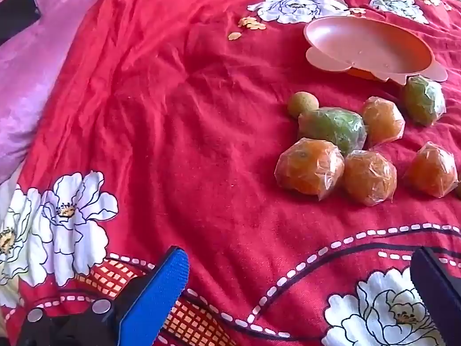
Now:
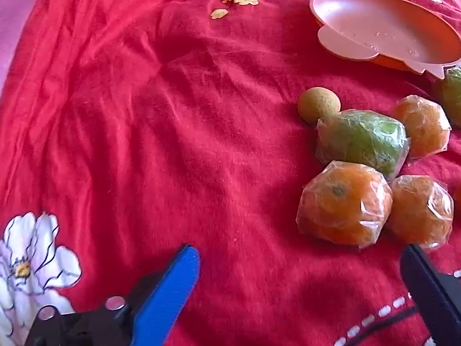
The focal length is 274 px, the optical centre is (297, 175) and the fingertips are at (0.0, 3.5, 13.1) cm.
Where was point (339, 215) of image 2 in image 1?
[302, 170]
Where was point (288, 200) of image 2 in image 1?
[272, 164]
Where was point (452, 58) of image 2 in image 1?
[419, 69]
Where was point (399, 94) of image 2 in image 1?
[366, 97]
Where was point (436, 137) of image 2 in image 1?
[389, 126]
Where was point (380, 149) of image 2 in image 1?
[339, 131]
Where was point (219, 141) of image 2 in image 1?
[228, 126]
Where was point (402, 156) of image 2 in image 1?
[359, 139]
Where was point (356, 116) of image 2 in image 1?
[325, 110]
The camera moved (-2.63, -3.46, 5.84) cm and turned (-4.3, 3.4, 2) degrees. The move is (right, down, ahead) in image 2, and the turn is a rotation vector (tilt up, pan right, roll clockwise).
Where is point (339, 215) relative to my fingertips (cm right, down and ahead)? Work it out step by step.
Same point in image 1: (302, 170)
Lens distortion: small
Corrected for the turn = (302, 170) rotated by (4.3, -3.4, -2) degrees = (285, 149)
Parallax in y = 149 - 215 = -66 px
Pixels from centre = 149 - 175 = -26 px
Depth = (focal length * move down - pixels from centre * move ahead) / parallax = (274 * (-3.46) - (-26) * 5.84) / (-66) = (-948.04 - (-151.84)) / (-66) = -796.2 / (-66) = 12.1 cm
Right of the camera = (x - centre x) * depth / focal length = (339 - 297) * 12.1 / 274 = 1.9 cm
Down from the camera = (y - centre y) * depth / focal length = (215 - 175) * 12.1 / 274 = 1.8 cm
Offset = (right, down, depth) - fingertips = (1.9, 1.8, 12.1) - (0.0, 3.5, 13.1) = (1.9, -1.7, -1.0) cm
Between the fingers? no
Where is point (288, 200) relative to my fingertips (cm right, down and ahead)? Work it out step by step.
Same point in image 1: (272, 164)
Lens distortion: small
Corrected for the turn = (272, 164) rotated by (4.3, -3.4, -2) degrees = (255, 144)
Parallax in y = 144 - 200 = -56 px
Pixels from centre = 144 - 175 = -31 px
Depth = (focal length * move down - pixels from centre * move ahead) / parallax = (274 * (-3.46) - (-31) * 5.84) / (-56) = (-948.04 - (-181.04)) / (-56) = -767 / (-56) = 13.7 cm
Right of the camera = (x - centre x) * depth / focal length = (288 - 297) * 13.7 / 274 = -0.5 cm
Down from the camera = (y - centre y) * depth / focal length = (200 - 175) * 13.7 / 274 = 1.2 cm
Offset = (right, down, depth) - fingertips = (-0.5, 1.2, 13.7) - (0.0, 3.5, 13.1) = (-0.5, -2.3, 0.6) cm
Between the fingers? no
